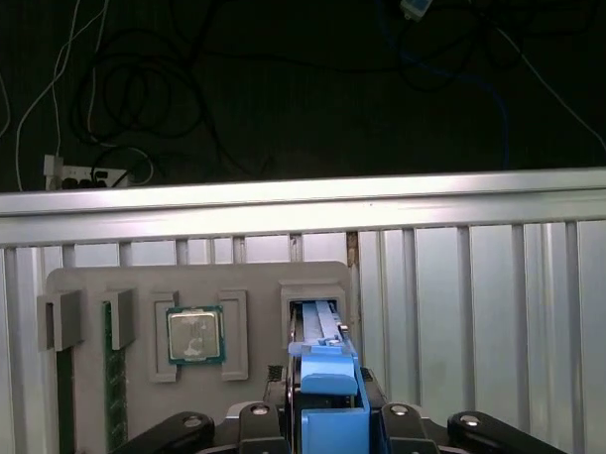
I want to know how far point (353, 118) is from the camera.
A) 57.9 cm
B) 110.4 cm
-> B) 110.4 cm
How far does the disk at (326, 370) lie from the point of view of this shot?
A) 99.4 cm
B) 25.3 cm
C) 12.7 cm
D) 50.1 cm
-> C) 12.7 cm
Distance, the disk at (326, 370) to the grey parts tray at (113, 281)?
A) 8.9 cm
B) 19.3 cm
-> B) 19.3 cm
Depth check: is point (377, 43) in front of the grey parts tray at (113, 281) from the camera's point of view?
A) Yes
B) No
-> B) No
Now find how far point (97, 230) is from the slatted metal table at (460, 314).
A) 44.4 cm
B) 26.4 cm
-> B) 26.4 cm
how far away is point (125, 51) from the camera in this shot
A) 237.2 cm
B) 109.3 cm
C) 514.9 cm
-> B) 109.3 cm
